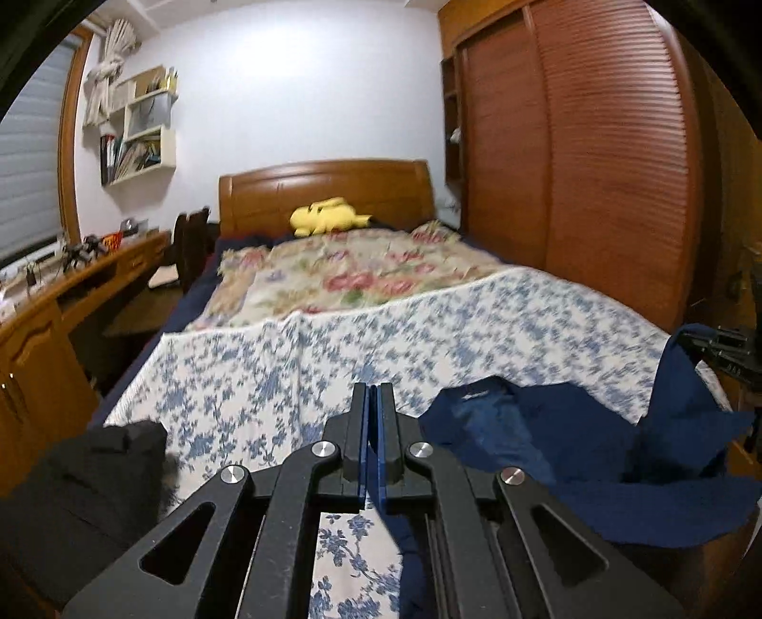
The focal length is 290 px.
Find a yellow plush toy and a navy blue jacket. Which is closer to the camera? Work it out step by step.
Yellow plush toy: pixel (329, 217), depth ≈ 156.7 cm
Navy blue jacket: pixel (562, 438), depth ≈ 34.4 cm
Comparison: 34.4 < 156.7
Answer: navy blue jacket
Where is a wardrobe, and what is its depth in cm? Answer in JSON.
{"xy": [596, 157], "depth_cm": 68.8}
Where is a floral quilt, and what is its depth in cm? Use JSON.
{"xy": [353, 276], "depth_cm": 107.8}
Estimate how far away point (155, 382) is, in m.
0.502
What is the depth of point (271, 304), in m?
0.868
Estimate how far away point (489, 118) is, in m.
1.217
